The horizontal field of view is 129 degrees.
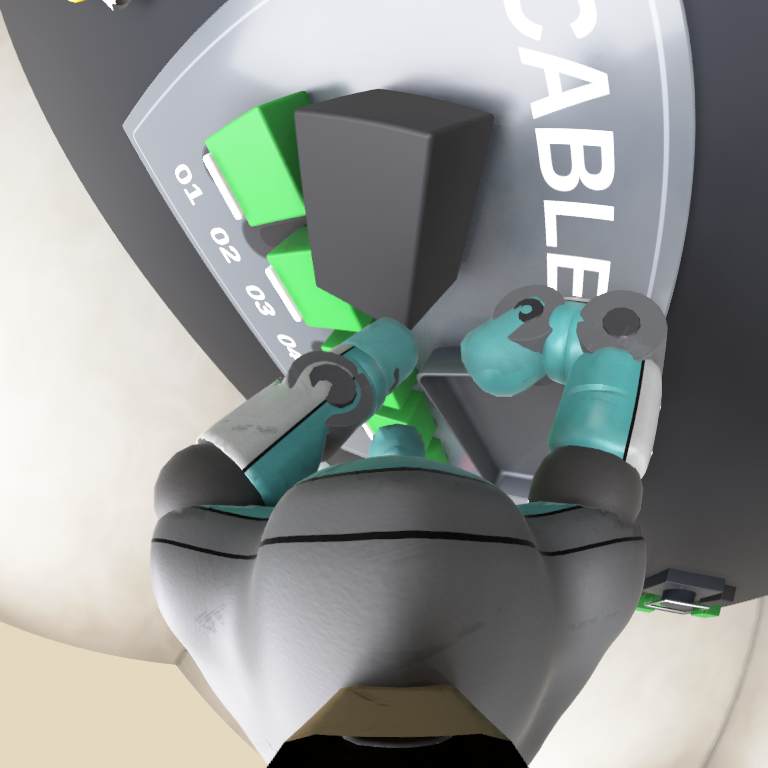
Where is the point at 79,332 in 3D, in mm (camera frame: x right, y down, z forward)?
(-1429, -242, 1137)

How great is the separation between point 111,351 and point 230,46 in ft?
5.707

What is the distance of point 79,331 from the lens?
1136 mm

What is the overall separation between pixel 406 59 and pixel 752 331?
0.212m

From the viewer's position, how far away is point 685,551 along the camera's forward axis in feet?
0.976

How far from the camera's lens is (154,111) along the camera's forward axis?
157 millimetres

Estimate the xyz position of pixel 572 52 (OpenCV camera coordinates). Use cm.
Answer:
(6.5, -11.4, 6.4)

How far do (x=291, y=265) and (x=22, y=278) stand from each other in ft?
5.565

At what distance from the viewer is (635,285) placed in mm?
123

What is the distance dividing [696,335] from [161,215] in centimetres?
48.0

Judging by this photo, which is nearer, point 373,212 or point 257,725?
point 257,725

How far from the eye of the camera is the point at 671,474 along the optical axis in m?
0.217

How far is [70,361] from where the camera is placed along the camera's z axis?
1120 mm

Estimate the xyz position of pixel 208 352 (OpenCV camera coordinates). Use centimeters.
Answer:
(-33.7, -6.0, 59.4)

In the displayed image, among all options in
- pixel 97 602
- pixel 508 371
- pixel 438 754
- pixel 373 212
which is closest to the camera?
pixel 438 754

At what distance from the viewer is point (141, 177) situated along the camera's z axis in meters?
0.252

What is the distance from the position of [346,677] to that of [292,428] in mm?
52

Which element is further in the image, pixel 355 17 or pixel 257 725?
pixel 355 17

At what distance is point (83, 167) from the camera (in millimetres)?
281

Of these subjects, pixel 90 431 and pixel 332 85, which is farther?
pixel 90 431

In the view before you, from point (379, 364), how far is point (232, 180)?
0.138m

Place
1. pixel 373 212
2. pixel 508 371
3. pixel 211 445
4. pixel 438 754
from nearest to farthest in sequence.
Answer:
pixel 438 754 < pixel 211 445 < pixel 508 371 < pixel 373 212

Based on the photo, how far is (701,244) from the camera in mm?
97
